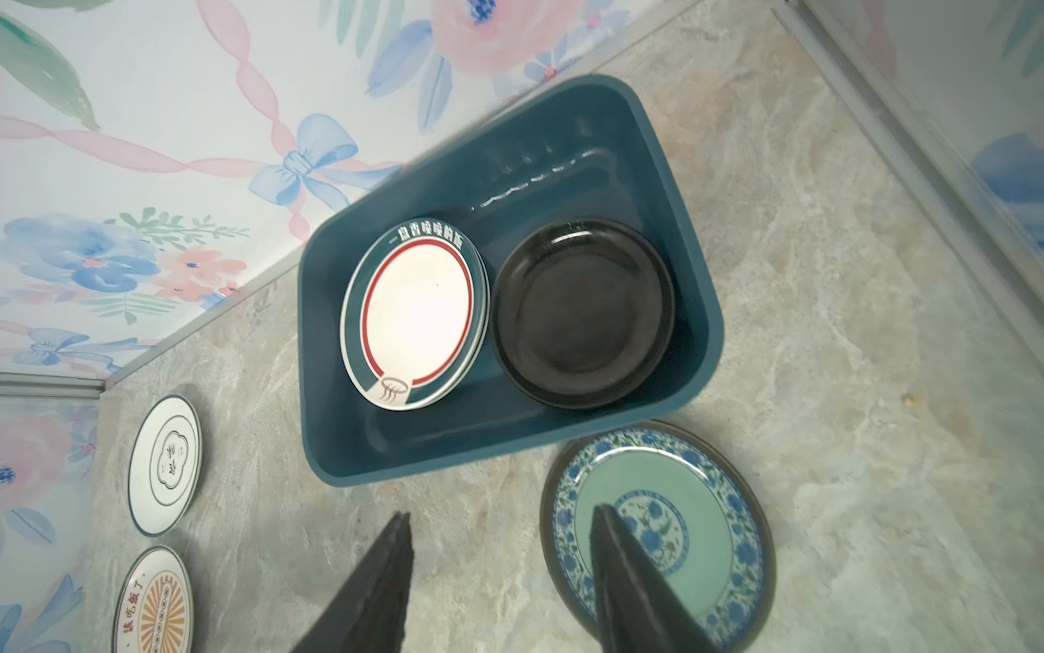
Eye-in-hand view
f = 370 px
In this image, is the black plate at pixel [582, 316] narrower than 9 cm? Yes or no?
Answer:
No
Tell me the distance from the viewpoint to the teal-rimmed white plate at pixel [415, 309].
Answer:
37.2 cm
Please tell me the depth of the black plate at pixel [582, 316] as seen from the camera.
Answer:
30.6 cm
